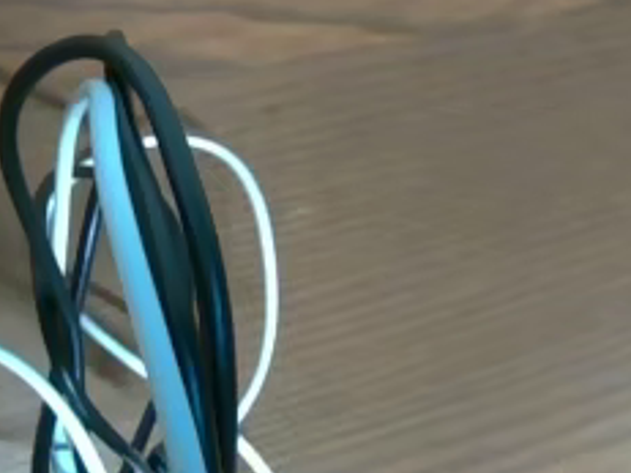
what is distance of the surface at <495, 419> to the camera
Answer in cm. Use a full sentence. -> From the lens, the surface at <495, 419> is about 33.0 cm away.
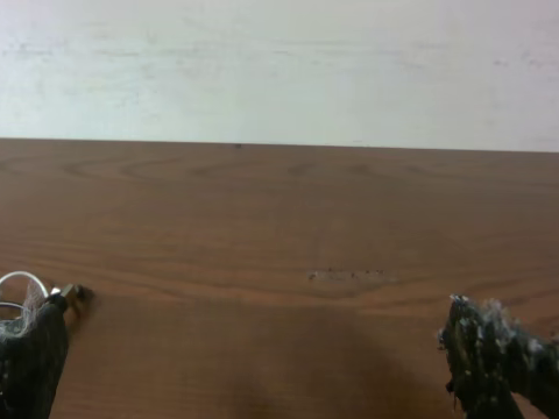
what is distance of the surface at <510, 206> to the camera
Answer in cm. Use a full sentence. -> From the lens, the surface at <510, 206> is about 47.4 cm away.
